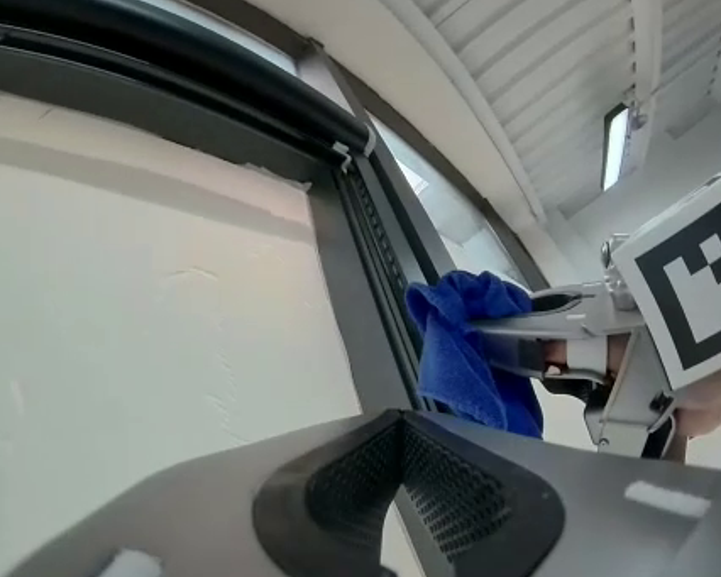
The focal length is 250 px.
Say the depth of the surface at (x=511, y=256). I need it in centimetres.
164.1
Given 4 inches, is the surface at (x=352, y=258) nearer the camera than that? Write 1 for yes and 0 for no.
0
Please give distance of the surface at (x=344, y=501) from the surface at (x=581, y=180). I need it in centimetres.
352.0
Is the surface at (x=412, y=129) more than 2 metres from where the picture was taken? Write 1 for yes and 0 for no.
0
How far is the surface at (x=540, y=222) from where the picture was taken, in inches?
92.9
